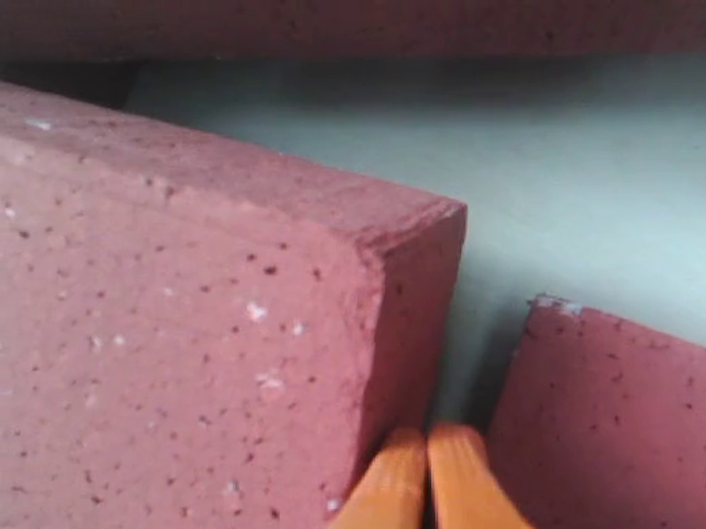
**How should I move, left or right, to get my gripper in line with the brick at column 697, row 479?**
right

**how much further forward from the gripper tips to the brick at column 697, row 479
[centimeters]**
roughly 1.8 cm

